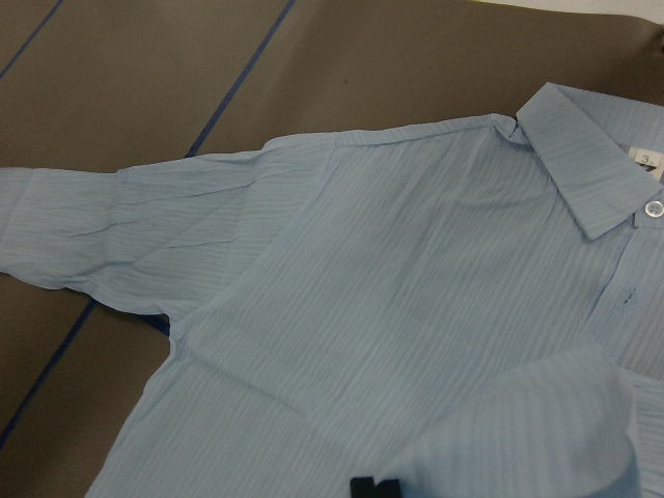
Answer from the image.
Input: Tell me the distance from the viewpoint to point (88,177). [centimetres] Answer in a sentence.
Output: It's 52.2cm away.
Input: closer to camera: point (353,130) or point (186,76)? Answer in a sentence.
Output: Point (353,130) is closest.
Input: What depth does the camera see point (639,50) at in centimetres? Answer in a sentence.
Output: I'd estimate 37.7cm.
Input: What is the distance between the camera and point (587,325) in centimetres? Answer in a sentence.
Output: That's 31.2cm.
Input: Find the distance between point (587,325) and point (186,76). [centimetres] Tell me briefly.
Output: About 46.8cm.
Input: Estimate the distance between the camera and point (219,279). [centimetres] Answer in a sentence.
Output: I'd estimate 41.7cm.
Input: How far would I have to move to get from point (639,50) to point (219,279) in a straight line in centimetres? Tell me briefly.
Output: Just about 38.9cm.
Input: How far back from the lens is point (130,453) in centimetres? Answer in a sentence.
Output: The depth is 37.8cm.
